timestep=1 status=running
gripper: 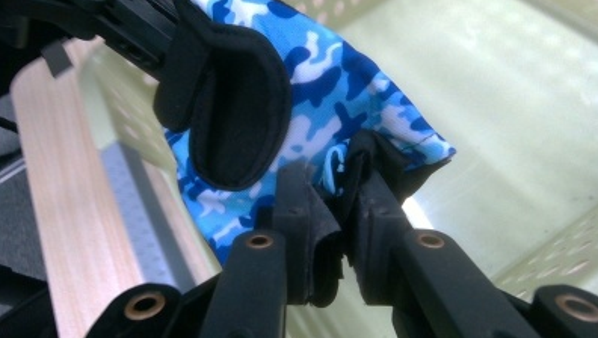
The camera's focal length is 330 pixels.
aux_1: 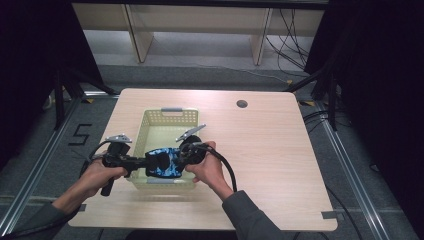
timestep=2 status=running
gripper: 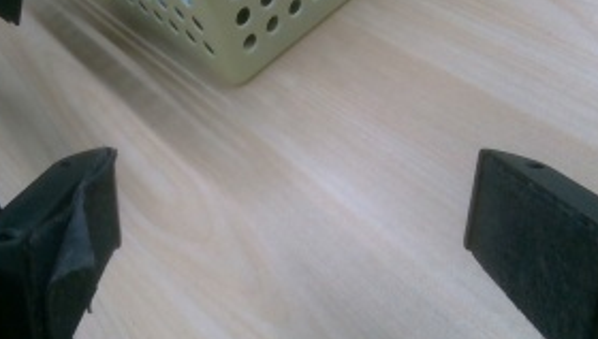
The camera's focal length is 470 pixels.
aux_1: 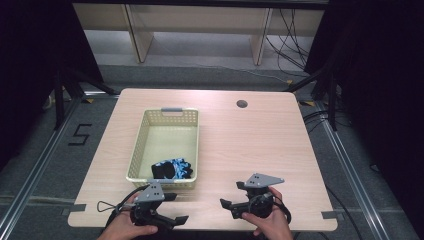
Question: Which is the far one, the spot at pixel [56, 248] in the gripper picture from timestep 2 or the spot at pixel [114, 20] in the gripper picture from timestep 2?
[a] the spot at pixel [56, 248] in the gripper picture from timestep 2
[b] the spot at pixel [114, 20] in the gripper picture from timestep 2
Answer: b

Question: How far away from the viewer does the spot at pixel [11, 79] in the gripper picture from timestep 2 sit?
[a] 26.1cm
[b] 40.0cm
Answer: a

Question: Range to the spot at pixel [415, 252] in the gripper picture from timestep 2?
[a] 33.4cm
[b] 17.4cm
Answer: b

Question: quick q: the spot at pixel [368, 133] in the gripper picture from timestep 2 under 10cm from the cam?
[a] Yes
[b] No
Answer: b

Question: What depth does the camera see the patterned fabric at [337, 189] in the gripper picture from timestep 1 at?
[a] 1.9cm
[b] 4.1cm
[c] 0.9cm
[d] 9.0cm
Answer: d

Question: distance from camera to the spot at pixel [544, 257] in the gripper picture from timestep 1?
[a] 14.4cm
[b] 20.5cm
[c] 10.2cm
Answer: a

